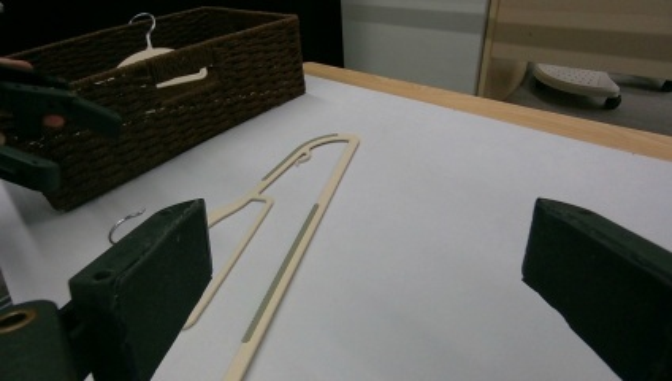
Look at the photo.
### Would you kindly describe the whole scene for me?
A beige hanger with grey strips lies on a white surface with a wooden edge, between the dark jaws of a gripper. A dark brown basket holding another light-coloured hanger sits at the upper left, with another dark gripper-like part beside it. Light-coloured furniture and a wheeled base can be seen in the background.

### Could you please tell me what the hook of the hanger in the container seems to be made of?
Shiny metal

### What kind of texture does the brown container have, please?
A woven texture

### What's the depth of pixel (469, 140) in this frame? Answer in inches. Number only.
16.0

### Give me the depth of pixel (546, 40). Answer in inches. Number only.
48.9

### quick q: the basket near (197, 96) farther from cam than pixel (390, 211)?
yes

